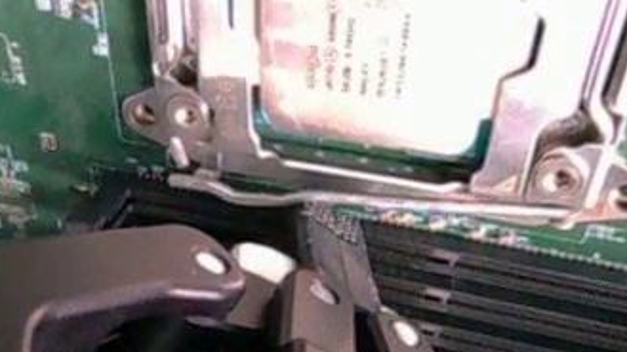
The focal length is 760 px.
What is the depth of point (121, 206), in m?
0.164
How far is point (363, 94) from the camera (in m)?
0.129
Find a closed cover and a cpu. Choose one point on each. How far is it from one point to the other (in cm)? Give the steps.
Closed cover: at (566, 118), depth ~ 12.4 cm
Cpu: at (399, 14), depth ~ 11.9 cm
Offset across the image ~ 3.2 cm
Depth offset = 12.4 - 11.9 = 0.5 cm
Distance = sqrt(offset across the image**2 + depth offset**2) = sqrt(3.2**2 + 0.5**2) = 3.2 cm
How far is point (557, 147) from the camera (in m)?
0.126
